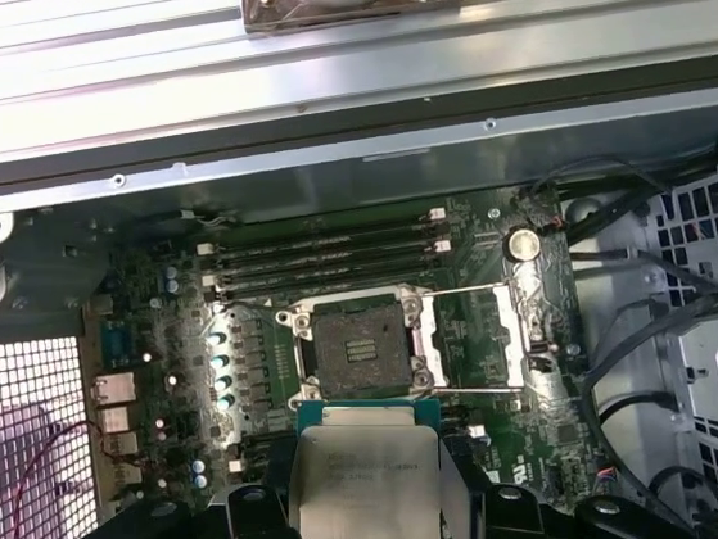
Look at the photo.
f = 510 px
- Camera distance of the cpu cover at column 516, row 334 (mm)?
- About 331 millimetres.
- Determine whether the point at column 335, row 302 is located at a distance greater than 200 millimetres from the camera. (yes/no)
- Yes.
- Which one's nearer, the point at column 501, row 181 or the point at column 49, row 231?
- The point at column 49, row 231.
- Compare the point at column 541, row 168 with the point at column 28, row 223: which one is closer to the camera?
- The point at column 28, row 223.
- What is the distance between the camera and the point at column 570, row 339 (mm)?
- About 332 millimetres.
